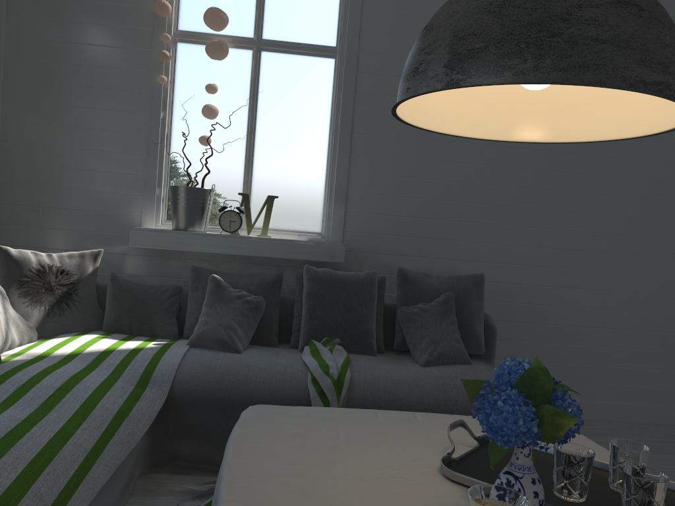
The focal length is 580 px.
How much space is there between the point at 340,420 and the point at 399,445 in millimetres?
252

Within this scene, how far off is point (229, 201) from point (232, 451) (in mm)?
3057

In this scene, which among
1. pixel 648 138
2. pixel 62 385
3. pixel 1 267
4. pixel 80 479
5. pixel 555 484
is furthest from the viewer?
pixel 648 138

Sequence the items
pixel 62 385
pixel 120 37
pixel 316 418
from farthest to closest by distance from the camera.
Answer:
pixel 120 37
pixel 62 385
pixel 316 418

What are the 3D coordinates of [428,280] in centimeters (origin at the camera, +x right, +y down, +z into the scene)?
(63, 12, 405)

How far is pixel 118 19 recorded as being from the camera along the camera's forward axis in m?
4.18

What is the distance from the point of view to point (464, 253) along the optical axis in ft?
14.7

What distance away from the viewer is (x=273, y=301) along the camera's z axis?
3922mm

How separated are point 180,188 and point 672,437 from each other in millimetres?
3971

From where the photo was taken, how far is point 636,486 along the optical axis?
1272mm

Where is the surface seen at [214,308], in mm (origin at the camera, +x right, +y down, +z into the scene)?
(-772, 279, 3669)

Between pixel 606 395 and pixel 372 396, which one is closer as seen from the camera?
pixel 372 396

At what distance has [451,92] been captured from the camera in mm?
1479

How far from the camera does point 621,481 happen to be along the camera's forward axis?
146 centimetres

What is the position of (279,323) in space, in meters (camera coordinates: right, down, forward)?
(-0.40, 0.41, 3.96)

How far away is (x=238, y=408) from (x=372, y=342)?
1057 mm

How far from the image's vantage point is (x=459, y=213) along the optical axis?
4.46 meters

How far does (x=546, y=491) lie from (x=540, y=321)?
329 centimetres

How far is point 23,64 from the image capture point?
163 inches

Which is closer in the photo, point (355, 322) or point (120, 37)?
point (355, 322)

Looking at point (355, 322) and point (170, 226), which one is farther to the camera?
point (170, 226)

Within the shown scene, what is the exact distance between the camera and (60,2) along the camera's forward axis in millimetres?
4140

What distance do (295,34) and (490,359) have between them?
276cm
